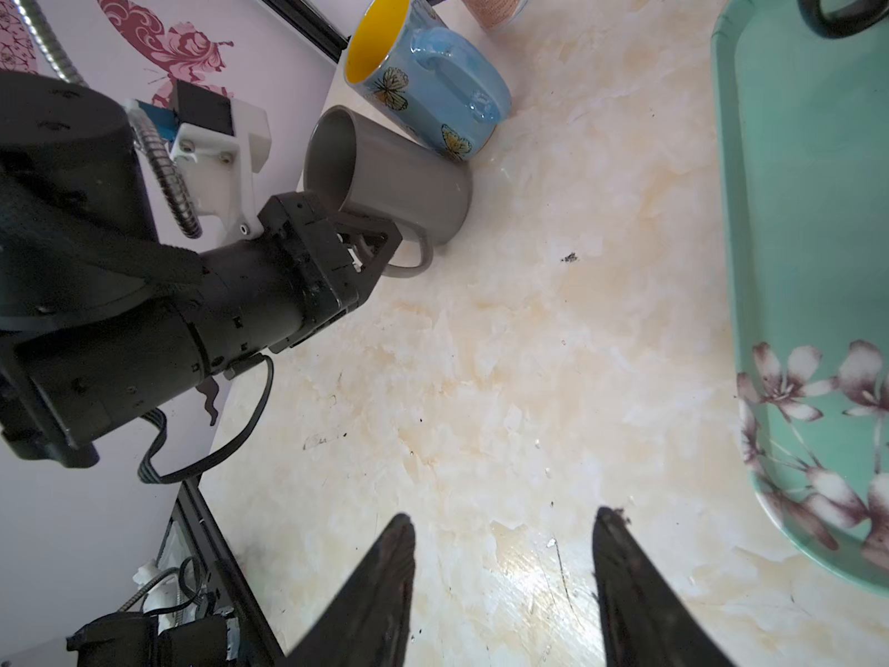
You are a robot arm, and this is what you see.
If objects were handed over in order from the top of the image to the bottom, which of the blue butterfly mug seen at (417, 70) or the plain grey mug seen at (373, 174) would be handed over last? the plain grey mug
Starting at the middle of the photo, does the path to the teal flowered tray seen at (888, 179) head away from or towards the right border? towards
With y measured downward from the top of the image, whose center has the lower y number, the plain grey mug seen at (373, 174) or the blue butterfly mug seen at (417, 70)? the blue butterfly mug
